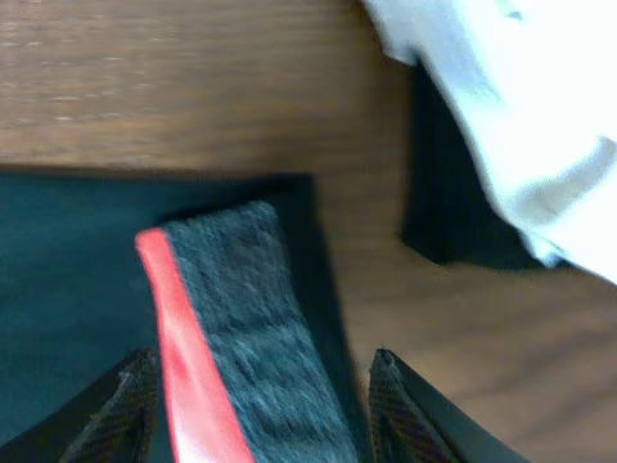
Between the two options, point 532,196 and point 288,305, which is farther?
point 288,305

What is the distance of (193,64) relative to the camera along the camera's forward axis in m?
0.159

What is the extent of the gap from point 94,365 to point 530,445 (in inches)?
6.74

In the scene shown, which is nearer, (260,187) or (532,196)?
(532,196)

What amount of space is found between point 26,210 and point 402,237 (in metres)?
0.145

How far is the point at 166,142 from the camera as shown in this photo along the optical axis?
0.156m

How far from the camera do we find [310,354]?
0.158 m

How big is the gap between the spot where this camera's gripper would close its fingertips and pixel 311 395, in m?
0.068

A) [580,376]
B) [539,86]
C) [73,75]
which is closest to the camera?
[539,86]

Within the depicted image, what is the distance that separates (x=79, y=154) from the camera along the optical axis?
0.492 ft

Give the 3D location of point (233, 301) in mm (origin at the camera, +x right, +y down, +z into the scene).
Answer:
(-28, 26, 152)

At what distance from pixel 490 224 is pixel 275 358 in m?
0.089

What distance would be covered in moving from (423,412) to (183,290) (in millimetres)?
104

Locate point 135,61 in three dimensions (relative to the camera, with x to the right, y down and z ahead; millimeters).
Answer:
(-67, -66, 155)

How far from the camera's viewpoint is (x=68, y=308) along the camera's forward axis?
0.480 ft

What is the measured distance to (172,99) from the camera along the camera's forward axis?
6.18 inches

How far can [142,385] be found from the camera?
0.252 feet

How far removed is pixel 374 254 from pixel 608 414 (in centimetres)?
11.4

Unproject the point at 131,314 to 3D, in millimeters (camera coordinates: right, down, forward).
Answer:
(-66, 31, 150)

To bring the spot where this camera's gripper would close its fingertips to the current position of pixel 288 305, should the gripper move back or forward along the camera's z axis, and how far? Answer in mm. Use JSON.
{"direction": "forward", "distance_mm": 63}

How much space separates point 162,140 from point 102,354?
0.274 ft

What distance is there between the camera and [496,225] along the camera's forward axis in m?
0.149

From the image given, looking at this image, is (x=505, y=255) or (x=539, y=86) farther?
(x=505, y=255)

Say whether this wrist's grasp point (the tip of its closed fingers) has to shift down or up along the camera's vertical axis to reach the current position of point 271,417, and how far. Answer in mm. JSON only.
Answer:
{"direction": "down", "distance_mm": 34}

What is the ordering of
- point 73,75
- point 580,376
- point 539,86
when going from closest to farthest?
point 539,86 → point 73,75 → point 580,376

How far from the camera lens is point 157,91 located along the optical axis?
0.156 m

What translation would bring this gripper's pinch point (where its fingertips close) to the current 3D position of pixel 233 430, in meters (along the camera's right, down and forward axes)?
(-0.017, 0.038, 0.055)
